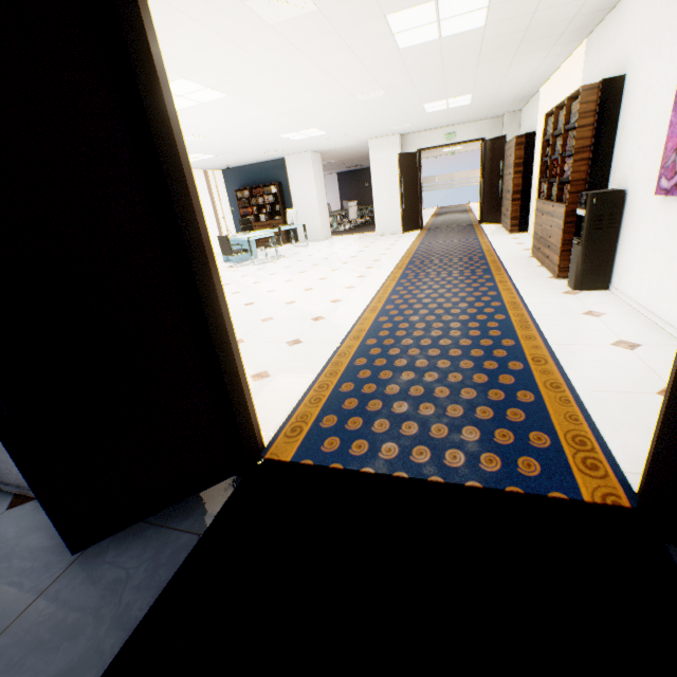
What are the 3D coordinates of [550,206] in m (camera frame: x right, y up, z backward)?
(3.06, 1.90, -4.89)

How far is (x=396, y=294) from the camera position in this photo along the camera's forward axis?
4.92m

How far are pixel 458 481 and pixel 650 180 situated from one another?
351 centimetres

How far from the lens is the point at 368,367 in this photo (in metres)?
2.96

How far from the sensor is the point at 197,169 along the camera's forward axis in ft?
40.4

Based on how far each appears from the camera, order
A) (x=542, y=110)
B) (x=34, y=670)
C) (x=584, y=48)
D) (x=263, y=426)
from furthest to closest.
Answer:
1. (x=542, y=110)
2. (x=584, y=48)
3. (x=263, y=426)
4. (x=34, y=670)

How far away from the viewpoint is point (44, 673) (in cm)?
119

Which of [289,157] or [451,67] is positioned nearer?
[451,67]

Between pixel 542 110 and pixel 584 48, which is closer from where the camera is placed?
pixel 584 48

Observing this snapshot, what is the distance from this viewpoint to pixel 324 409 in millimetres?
2451

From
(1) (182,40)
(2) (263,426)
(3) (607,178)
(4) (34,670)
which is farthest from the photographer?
(3) (607,178)

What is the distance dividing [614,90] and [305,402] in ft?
15.4

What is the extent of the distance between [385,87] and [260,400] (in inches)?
226

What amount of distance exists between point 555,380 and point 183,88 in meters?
5.53

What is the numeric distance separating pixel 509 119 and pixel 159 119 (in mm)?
11377

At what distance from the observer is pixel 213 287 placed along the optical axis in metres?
1.63

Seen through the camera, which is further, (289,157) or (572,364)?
(289,157)

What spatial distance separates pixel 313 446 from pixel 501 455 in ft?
3.52

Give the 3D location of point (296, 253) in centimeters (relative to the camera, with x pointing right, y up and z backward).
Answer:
(-129, 264, -1048)

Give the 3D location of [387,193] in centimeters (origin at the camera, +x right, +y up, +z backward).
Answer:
(166, 490, -1141)

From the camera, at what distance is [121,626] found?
4.26 feet

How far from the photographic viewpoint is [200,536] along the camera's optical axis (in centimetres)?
162

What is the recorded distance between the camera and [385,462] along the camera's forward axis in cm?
190
